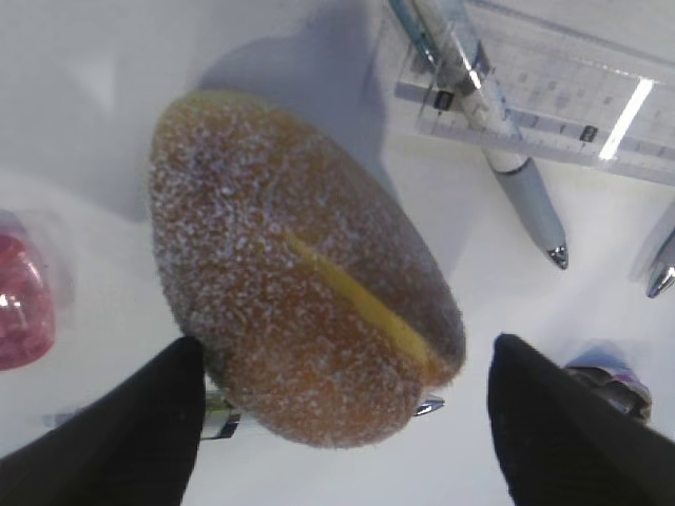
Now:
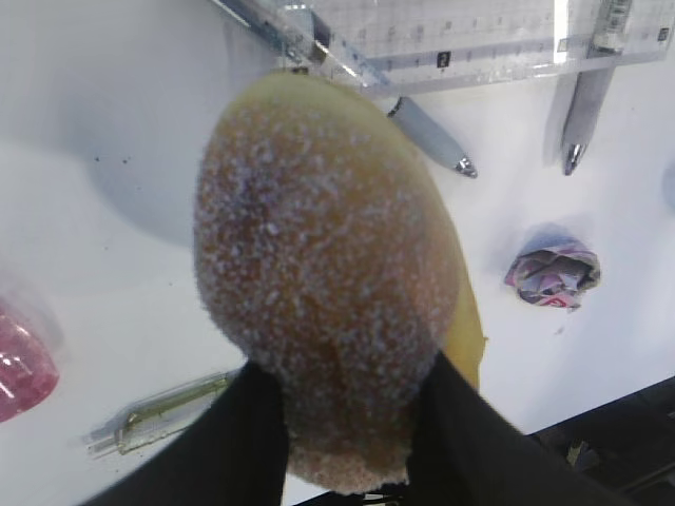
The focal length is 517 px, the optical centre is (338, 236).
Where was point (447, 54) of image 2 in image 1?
[595, 130]
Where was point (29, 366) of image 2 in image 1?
[27, 318]
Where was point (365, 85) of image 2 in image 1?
[503, 134]
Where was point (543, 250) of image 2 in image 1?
[598, 368]
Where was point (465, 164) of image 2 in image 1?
[559, 250]
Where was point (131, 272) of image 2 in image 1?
hidden
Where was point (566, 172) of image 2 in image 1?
[649, 294]
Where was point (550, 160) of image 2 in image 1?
[635, 276]
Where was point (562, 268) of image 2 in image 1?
[613, 394]
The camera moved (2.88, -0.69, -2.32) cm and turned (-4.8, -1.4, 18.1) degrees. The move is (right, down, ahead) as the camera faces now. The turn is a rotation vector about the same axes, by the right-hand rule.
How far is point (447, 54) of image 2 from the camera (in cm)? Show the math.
Same point in image 1: (595, 130)
Lens distortion: small
Corrected for the turn = (595, 130) rotated by (4.8, 1.4, -18.1) degrees = (563, 3)
Shift in x = 563 - 447 = 116 px
Pixels from centre = 563 - 338 = 225 px
Depth = (focal length × move right - pixels from centre × move ahead) / shift = (517 × 2.88 - 225 × (-2.32)) / 116 = (1488.96 - (-522)) / 116 = 2010.96 / 116 = 17.3 cm
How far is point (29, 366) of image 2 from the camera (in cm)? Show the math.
Same point in image 1: (27, 318)
Lens distortion: small
Corrected for the turn = (27, 318) rotated by (4.8, 1.4, -18.1) degrees = (82, 361)
Shift in x = 82 - 29 = 53 px
Pixels from centre = 82 - 338 = -256 px
Depth = (focal length × move right - pixels from centre × move ahead) / shift = (517 × 2.88 - (-256) × (-2.32)) / 53 = (1488.96 - 593.92) / 53 = 895.04 / 53 = 16.9 cm
